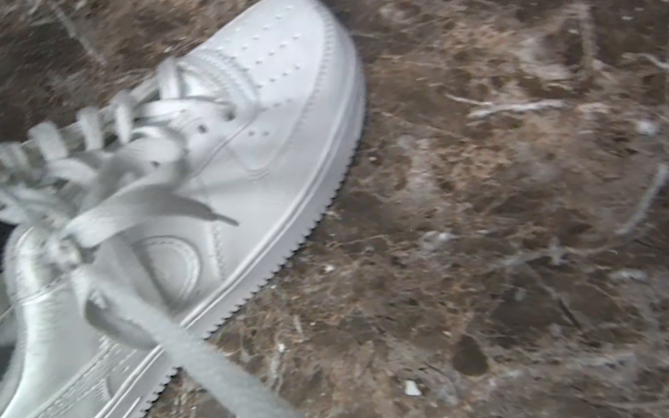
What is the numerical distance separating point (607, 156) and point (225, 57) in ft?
0.647

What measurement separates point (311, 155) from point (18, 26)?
0.278 metres

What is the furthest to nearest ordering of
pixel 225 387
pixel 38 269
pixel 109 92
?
pixel 109 92, pixel 38 269, pixel 225 387

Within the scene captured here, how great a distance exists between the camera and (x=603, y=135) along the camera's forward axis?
25.2cm

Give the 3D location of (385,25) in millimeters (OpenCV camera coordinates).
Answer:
(31, -105, 297)

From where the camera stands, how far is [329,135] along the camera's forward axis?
0.796ft

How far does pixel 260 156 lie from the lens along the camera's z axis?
0.230 m

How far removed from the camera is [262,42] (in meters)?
0.243

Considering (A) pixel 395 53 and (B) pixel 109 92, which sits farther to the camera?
(B) pixel 109 92

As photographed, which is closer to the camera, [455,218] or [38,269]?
[38,269]

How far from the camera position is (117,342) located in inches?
7.57

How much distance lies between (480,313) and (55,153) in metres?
0.196

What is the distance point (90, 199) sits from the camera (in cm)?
17.5

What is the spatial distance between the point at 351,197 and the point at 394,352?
7.8 cm

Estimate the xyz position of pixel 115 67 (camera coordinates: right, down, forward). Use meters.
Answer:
(-0.151, -0.091, 0.327)

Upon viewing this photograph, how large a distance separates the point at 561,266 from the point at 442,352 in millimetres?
69

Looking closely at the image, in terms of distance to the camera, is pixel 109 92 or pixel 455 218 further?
pixel 109 92

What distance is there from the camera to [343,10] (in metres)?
0.306

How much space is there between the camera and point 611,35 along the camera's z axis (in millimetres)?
268

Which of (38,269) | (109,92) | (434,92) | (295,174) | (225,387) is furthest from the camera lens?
(109,92)

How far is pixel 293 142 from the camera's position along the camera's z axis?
23.4 centimetres

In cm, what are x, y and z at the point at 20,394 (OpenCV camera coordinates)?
(-11.1, 6.1, 16.9)

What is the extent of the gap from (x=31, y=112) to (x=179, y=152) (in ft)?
0.624
